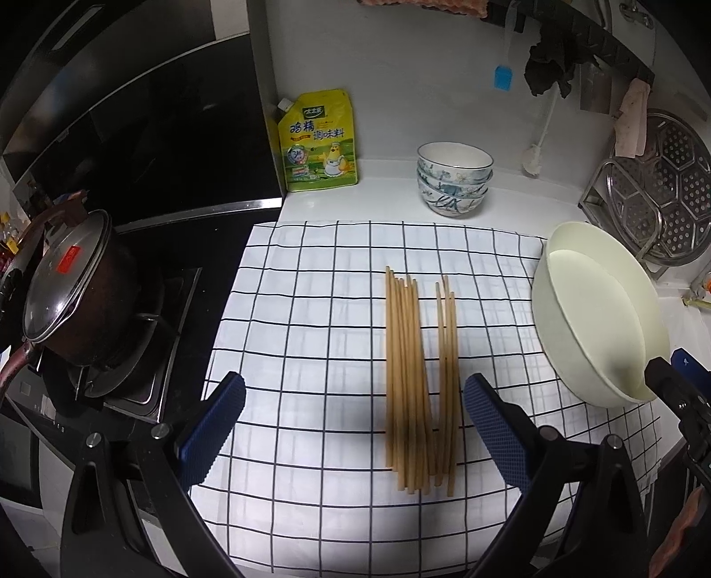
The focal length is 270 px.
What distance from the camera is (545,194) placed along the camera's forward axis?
0.46m

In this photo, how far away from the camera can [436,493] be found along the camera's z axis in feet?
0.67

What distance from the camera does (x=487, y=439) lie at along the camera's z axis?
0.08 metres

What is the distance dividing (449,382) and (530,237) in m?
0.28

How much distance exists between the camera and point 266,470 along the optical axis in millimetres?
218

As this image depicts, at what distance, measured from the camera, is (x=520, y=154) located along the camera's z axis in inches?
15.98

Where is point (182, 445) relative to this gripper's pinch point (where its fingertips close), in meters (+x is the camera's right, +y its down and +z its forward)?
(-0.049, 0.007, -0.073)

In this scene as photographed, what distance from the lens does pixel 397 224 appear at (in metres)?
0.37

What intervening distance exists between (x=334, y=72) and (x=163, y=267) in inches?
16.33

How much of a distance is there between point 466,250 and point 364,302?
6.67 inches

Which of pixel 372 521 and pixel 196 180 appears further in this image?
pixel 196 180

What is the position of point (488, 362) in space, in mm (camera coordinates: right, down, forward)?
(152, 73, 278)

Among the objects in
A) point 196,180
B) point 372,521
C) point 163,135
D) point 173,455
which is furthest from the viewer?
point 196,180

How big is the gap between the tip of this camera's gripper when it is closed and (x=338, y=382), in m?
0.15

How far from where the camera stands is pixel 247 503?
0.643 ft

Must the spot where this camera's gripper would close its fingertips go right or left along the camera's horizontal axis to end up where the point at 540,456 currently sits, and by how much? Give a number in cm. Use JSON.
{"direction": "right", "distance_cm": 5.4}

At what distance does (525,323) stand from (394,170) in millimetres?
342

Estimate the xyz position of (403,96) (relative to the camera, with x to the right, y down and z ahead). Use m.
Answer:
(0.078, -0.325, 0.345)

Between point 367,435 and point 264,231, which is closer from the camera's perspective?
point 367,435

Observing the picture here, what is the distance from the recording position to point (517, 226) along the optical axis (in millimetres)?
406

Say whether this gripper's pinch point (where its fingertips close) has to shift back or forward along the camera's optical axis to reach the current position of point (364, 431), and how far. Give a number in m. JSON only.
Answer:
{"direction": "forward", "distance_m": 0.113}

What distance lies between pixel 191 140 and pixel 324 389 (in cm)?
40.7

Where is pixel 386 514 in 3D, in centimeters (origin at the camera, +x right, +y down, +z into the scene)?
(3.0, 20.3, 19.6)

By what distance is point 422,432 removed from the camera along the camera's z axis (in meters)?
0.24

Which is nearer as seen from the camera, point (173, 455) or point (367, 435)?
point (173, 455)

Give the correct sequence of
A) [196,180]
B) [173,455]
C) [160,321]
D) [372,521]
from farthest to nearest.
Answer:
[196,180] > [160,321] > [372,521] > [173,455]

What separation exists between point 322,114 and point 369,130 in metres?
0.09
